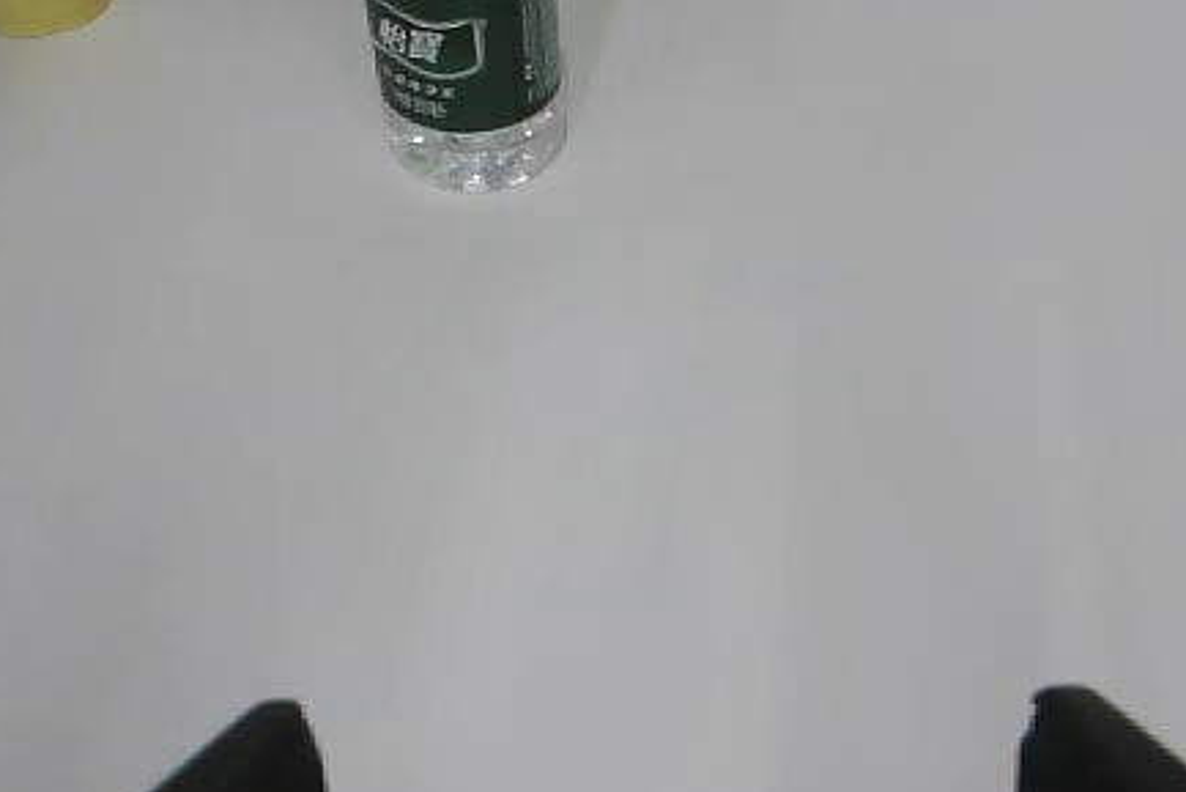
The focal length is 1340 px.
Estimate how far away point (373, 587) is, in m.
0.334
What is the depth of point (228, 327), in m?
0.386
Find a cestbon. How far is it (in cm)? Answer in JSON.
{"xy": [461, 50], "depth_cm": 38.0}
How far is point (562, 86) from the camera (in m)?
0.424
